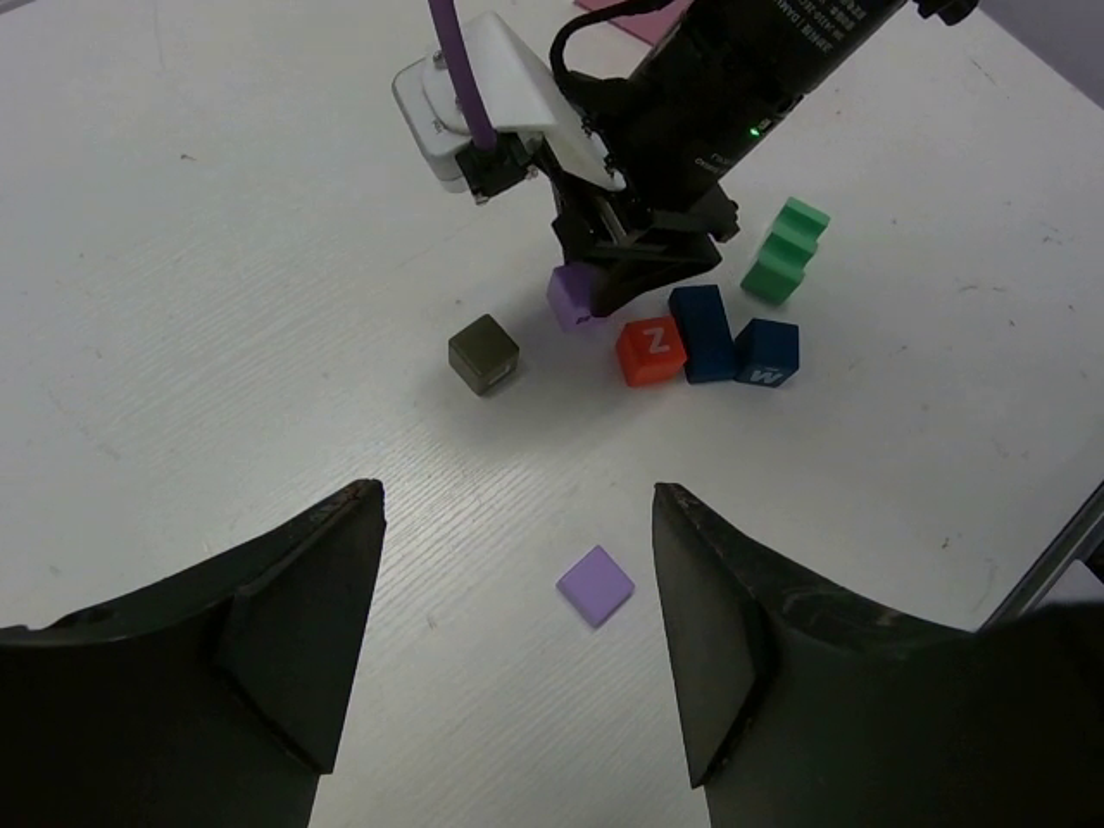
I'm wondering whether the red block at (x=649, y=345) is less wide than 50 mm. Return a boolean.
True

will need to grip the green block at (x=771, y=280), how wide is it
(in millimeters)
I'd estimate 29 mm.

the blue block at (x=699, y=314) vs the lilac block at (x=595, y=585), which is further away
The blue block is more distant.

What gripper opening do I need for the lilac block at (x=595, y=585) in millimeters?
I'd put it at 31 mm.

